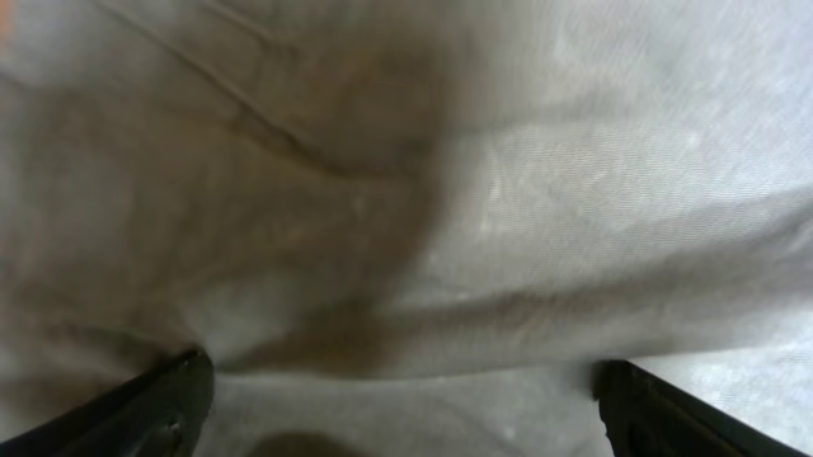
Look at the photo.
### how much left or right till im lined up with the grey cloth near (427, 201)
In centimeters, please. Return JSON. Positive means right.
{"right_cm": 0.5}

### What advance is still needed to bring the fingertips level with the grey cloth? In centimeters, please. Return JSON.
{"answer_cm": 0.9}

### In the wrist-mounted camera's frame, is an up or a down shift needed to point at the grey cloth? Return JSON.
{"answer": "up"}

